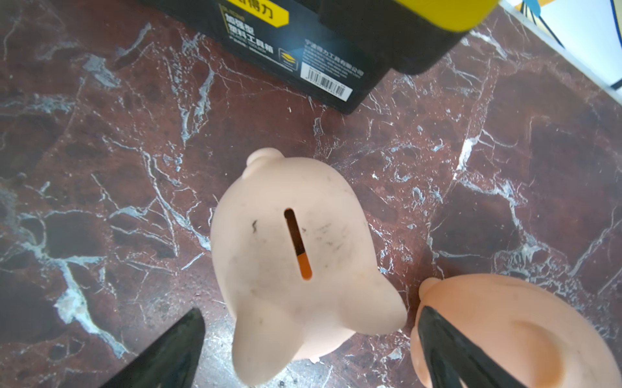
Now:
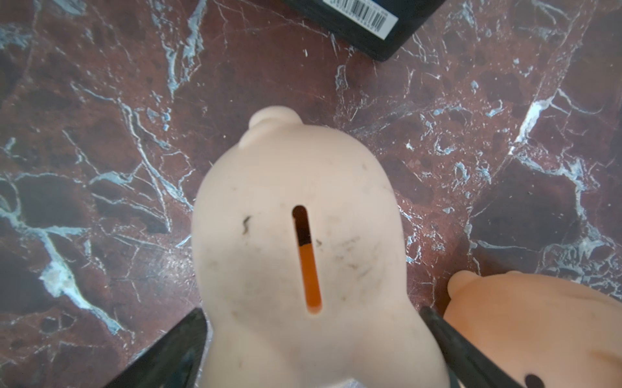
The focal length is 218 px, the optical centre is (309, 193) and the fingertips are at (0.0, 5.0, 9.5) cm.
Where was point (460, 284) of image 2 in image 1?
[427, 287]
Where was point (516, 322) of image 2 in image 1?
[464, 308]
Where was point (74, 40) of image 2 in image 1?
[108, 105]
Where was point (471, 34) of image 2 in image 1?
[412, 93]
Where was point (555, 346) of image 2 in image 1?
[490, 322]
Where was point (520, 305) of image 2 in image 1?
[466, 295]
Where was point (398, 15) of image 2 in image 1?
[352, 88]
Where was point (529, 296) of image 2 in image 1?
[473, 287]
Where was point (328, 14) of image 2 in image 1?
[305, 84]
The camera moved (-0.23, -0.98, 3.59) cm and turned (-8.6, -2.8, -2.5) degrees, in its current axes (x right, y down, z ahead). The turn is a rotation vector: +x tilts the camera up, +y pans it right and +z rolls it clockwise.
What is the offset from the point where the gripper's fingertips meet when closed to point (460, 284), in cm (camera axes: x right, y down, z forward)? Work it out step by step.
In image 1: (427, 287)
Lens distortion: small
With the camera's turn undone = (427, 287) rotated by (8.6, 2.8, 2.5) degrees = (431, 257)
Shift in x = 431 - 460 = -29 px
Pixels from centre = 431 - 309 = 122 px
Depth = (focal length * move right - pixels from centre * move ahead) / shift = (218 * (-0.23) - 122 * 3.59) / (-29) = (-50.14 - 437.98) / (-29) = -488.12 / (-29) = 16.8 cm
Right of the camera: about 11.6 cm
Down from the camera: about 6.6 cm
Offset = (right, down, depth) - fingertips = (11.6, 6.6, 16.8) - (0.0, 5.0, 9.5) = (11.6, 1.6, 7.3) cm
Between the fingers? no
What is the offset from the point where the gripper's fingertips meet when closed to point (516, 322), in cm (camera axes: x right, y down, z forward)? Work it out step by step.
In image 1: (464, 308)
Lens distortion: small
With the camera's turn undone = (464, 308) rotated by (8.6, 2.8, 2.5) degrees = (465, 279)
Shift in x = 465 - 516 = -51 px
Pixels from centre = 465 - 309 = 156 px
Depth = (focal length * move right - pixels from centre * move ahead) / shift = (218 * (-0.23) - 156 * 3.59) / (-51) = (-50.14 - 560.04) / (-51) = -610.18 / (-51) = 12.0 cm
Right of the camera: about 11.4 cm
Down from the camera: about 6.7 cm
Offset = (right, down, depth) - fingertips = (11.4, 6.7, 12.0) - (0.0, 5.0, 9.5) = (11.4, 1.7, 2.5) cm
Between the fingers? no
